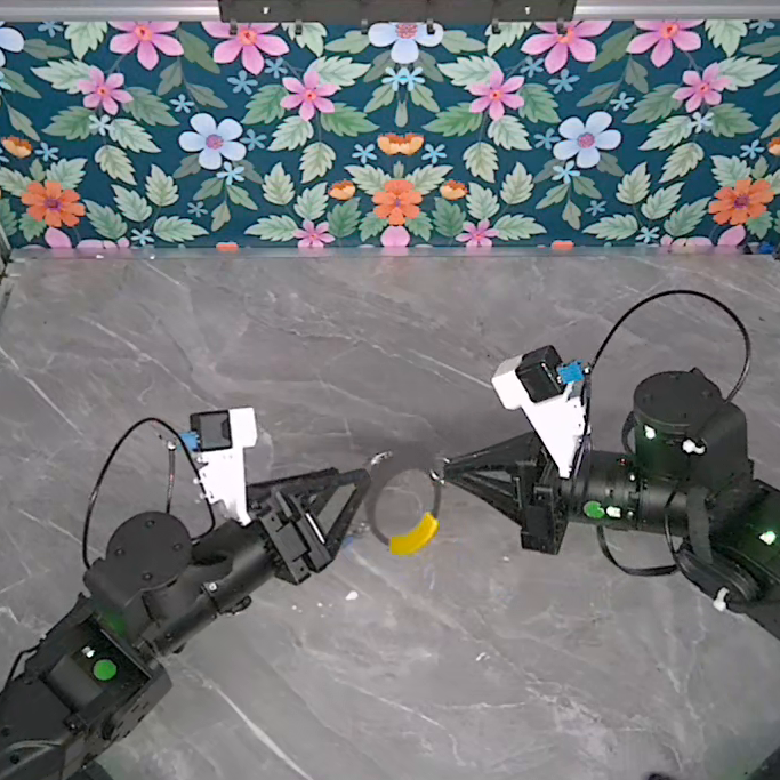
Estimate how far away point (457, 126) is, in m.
1.110
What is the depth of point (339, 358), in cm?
111.4
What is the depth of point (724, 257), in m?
1.250
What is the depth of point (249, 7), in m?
0.939
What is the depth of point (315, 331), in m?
1.140
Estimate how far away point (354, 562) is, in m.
0.938
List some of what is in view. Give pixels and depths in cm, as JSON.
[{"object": "black hook rail", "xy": [297, 7], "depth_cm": 94.0}]
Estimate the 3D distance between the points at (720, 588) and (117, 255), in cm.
97.4
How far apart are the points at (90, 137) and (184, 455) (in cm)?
62.6
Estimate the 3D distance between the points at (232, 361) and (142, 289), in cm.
19.5
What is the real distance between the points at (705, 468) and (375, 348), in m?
0.610
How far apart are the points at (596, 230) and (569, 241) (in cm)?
4.7
